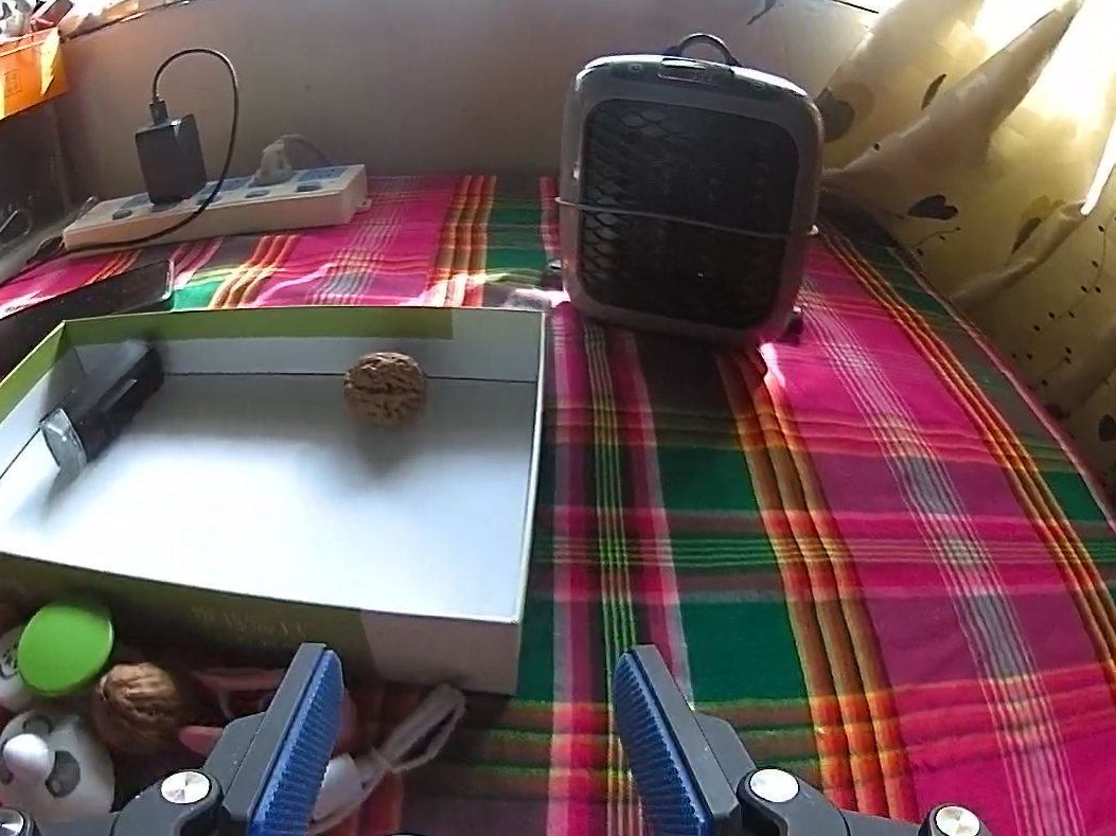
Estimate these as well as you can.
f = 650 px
<question>Determine the physical width of the walnut seen at [385, 390]. Tell me briefly.</question>
<answer>The walnut seen at [385, 390]: about 31 mm.</answer>
<question>What's the depth to the walnut seen at [385, 390]? Tell me briefly.</question>
<answer>Roughly 237 mm.</answer>
